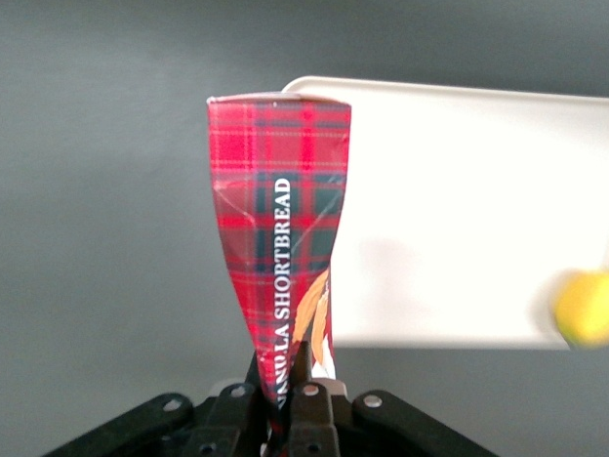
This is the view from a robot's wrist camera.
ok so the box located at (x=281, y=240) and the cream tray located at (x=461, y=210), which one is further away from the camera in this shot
The cream tray
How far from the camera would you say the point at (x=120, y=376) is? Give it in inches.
16.1in
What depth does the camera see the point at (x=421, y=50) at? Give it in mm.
372mm
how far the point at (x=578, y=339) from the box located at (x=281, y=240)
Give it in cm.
44.5cm
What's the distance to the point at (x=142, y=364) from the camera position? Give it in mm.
409mm
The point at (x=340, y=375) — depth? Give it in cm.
42.5cm
